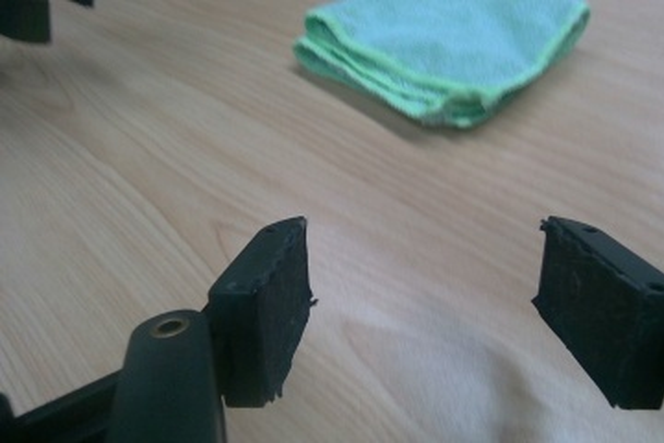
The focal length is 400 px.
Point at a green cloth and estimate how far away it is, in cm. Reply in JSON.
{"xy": [443, 56], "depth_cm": 21.5}
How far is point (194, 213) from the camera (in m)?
0.170
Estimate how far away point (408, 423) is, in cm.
11.4
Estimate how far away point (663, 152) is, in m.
0.180
